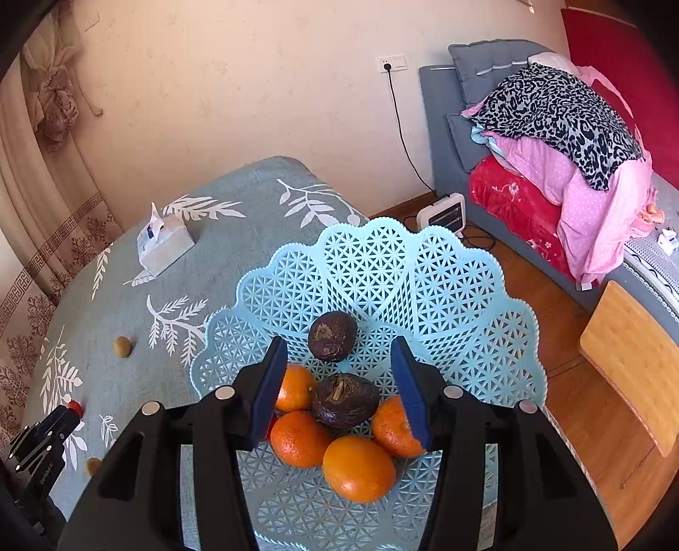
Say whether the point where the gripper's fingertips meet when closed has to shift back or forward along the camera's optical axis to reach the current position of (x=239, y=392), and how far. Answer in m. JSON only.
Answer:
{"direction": "back", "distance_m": 0.050}

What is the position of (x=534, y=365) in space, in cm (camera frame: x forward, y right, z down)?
(9.3, 9.5, 4.2)

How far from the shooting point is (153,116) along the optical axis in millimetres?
740

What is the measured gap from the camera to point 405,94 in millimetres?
1096

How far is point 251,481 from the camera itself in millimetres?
114

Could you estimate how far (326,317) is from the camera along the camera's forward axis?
0.614 ft

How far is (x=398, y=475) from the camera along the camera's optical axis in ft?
0.38

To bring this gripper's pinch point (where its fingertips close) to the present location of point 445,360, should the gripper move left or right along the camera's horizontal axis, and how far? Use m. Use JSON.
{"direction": "right", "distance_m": 0.071}

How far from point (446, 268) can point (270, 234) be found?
0.24 metres

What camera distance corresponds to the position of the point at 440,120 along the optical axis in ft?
3.70

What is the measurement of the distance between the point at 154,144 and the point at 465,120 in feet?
4.78

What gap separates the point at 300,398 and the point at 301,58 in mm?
1256

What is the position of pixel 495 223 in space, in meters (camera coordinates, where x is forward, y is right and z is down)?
(1.129, 0.810, -0.280)

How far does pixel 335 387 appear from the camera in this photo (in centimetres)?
14.1

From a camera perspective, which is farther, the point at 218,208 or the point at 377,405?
the point at 218,208

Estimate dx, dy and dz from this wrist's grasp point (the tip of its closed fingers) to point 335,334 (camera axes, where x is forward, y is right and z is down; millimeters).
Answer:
(44, -2, 1)

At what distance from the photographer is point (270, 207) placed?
0.39 m

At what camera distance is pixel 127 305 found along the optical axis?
1.036ft

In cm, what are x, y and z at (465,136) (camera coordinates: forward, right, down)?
(105.7, 64.9, -71.3)

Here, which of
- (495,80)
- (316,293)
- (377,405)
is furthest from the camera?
(495,80)

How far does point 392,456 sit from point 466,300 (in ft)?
0.35

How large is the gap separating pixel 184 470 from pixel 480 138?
4.826ft

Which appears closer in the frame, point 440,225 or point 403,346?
point 403,346

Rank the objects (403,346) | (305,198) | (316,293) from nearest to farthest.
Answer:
1. (403,346)
2. (316,293)
3. (305,198)

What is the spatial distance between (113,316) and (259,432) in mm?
417

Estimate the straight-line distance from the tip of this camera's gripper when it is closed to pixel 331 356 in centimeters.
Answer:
4.6

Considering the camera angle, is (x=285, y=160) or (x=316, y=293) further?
(x=285, y=160)
